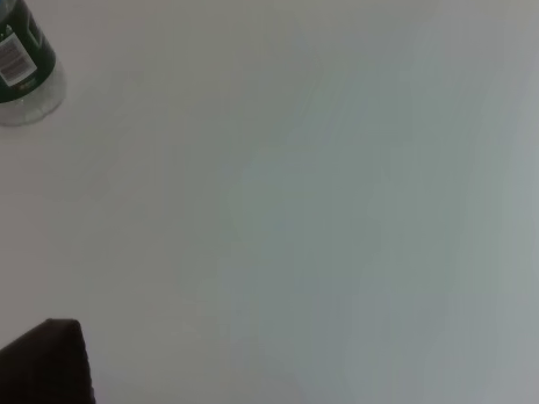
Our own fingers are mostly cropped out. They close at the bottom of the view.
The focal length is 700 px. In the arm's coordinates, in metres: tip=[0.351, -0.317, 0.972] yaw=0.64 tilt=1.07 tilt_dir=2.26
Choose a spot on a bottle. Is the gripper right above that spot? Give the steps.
Bottle: pixel (31, 81)
Spot straight below the gripper: below the picture
Offset right in the picture ≈ -0.238 m
Offset up in the picture ≈ 0.302 m
Picture right, in the arm's axes = (cos(yaw), sin(yaw)) = (cos(0.64), sin(0.64)) = (0.802, 0.597)
Picture up, in the arm's axes = (-sin(yaw), cos(yaw)) = (-0.597, 0.802)
Move = offset right · picture right + offset up · picture up = -0.238 · (0.802, 0.597) + 0.302 · (-0.597, 0.802) = (-0.371, 0.100) m
Goal = tip + move = (0.351, -0.317) + (-0.371, 0.100) = (-0.020, -0.217) m
Length of the move = √((-0.371)² + 0.100²) = 0.384 m
Lined up (within 0.02 m)? 0.384 ≥ 0.02, so no
